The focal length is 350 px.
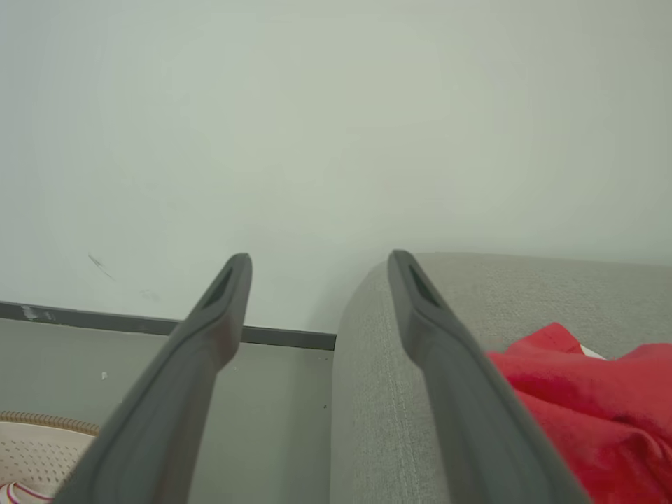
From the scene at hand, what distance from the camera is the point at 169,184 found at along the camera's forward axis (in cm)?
52.7

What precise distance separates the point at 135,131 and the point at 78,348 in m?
0.483

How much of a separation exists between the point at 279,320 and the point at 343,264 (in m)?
0.192

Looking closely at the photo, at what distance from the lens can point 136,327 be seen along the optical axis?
703 millimetres

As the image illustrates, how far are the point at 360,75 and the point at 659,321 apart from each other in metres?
0.408

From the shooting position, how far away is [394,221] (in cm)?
56.0

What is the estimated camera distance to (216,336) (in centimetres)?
8.1

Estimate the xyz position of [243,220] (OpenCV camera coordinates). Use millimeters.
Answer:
(-154, -53, 562)

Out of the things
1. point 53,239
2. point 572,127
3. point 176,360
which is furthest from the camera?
point 53,239

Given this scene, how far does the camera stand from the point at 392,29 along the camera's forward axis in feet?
1.381

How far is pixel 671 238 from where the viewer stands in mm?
562

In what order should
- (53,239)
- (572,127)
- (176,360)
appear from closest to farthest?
1. (176,360)
2. (572,127)
3. (53,239)

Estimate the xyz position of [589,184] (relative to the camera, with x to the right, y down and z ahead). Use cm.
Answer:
(35.4, -9.4, 51.9)

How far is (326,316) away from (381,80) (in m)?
0.417

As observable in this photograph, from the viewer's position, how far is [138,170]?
0.514 metres

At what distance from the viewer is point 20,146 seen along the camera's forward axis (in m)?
0.491

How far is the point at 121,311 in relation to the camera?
683mm

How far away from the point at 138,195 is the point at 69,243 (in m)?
0.195

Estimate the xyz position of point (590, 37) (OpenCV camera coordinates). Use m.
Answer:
(0.286, -0.242, 0.420)

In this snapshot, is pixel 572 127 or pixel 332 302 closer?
pixel 572 127

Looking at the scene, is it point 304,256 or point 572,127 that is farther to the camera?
point 304,256

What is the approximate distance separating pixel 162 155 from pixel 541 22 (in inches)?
19.98
